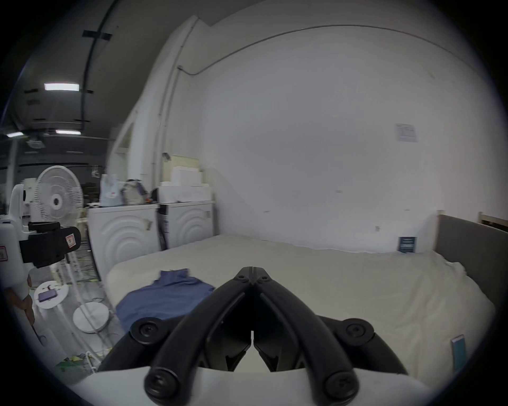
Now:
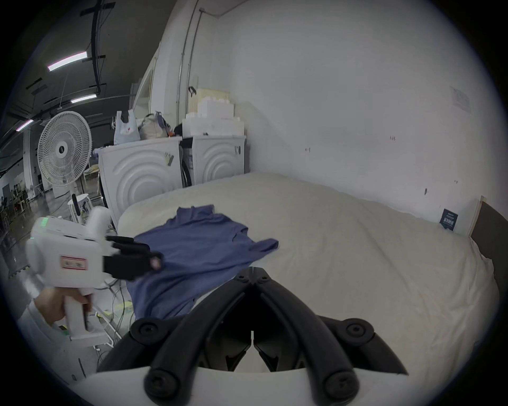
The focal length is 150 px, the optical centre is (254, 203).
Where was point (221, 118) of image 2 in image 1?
[192, 186]
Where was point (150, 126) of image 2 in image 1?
[131, 192]
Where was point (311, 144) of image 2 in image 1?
[270, 207]
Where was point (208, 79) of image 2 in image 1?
[181, 142]
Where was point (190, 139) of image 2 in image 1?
[165, 206]
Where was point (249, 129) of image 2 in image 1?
[217, 194]
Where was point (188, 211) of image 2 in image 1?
[168, 274]
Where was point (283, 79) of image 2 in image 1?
[244, 148]
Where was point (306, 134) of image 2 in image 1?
[265, 198]
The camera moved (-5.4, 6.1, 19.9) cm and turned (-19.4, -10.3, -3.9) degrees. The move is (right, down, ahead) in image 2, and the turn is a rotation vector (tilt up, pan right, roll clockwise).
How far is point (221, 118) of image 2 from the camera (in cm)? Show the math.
Match in image 1: (192, 186)
Lens distortion: too large to triangulate
Estimated depth ≈ 115.1 cm
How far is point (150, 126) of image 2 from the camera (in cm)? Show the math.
Match in image 1: (131, 192)
Lens distortion: too large to triangulate
Estimated depth ≈ 79.4 cm
